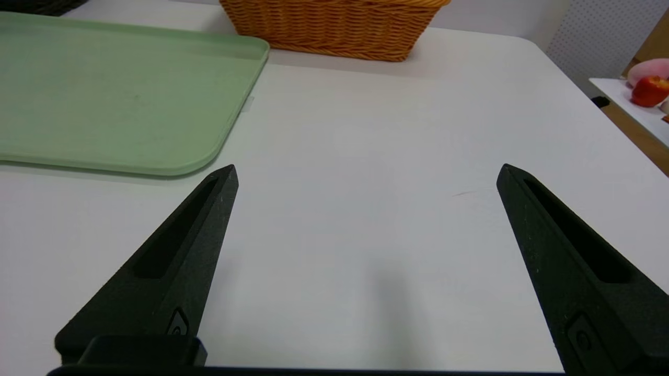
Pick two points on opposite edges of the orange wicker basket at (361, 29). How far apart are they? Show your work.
Physical size ≈ 23.8 cm
Opposite edges: (236, 30), (423, 30)
Apparent size = 423 - 236 = 187 px
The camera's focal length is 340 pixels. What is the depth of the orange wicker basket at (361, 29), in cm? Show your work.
Depth = focal length * physical size / apparent size = 340 * 23.8 / 187 = 43.3 cm
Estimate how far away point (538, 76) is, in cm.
47.4
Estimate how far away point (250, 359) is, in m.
0.160
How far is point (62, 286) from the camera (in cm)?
17.7
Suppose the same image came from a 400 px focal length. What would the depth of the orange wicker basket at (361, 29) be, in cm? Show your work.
Depth = focal length * physical size / apparent size = 400 * 23.8 / 187 = 50.9 cm
